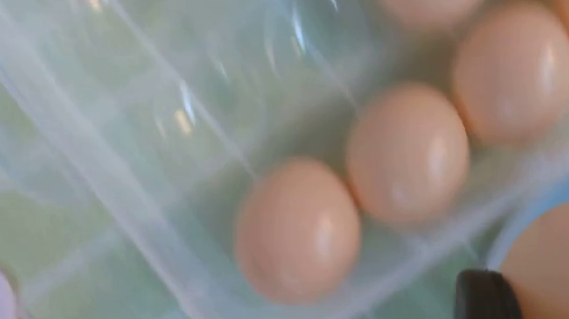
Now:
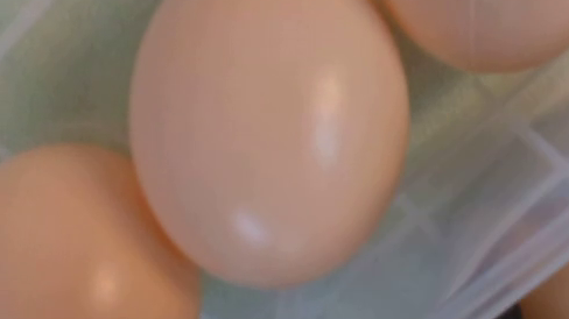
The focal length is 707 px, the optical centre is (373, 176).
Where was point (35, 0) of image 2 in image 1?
[288, 110]
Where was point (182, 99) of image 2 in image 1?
[389, 140]
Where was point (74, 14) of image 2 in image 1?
[305, 118]
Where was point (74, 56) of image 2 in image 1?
[300, 138]
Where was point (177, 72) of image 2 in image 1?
[387, 130]
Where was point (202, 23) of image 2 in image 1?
[399, 112]
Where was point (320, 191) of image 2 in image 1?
[442, 185]
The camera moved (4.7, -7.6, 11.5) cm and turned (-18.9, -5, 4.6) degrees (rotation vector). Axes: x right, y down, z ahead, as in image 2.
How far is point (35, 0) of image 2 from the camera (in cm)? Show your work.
Match in image 1: (288, 110)
Lens distortion: small
With the camera's turn undone = (288, 110) rotated by (18.9, 5, -4.6) degrees = (330, -135)
Disparity in x = 330 - 35 = 295 px
Pixels from centre = 330 - 373 = -43 px
Depth = (focal length * move right - pixels from centre * move ahead) / disparity = (707 * 4.7 - (-43) * 11.5) / 295 = (3322.9 - (-494.5)) / 295 = 3817.4 / 295 = 12.9 cm
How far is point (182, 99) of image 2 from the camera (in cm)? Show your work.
Match in image 1: (389, 140)
Lens distortion: small
With the camera's turn undone = (389, 140) rotated by (18.9, 5, -4.6) degrees = (442, -112)
Disparity in x = 442 - 182 = 260 px
Pixels from centre = 442 - 373 = 69 px
Depth = (focal length * move right - pixels from centre * move ahead) / disparity = (707 * 4.7 - 69 * 11.5) / 260 = (3322.9 - 793.5) / 260 = 2529.4 / 260 = 9.7 cm
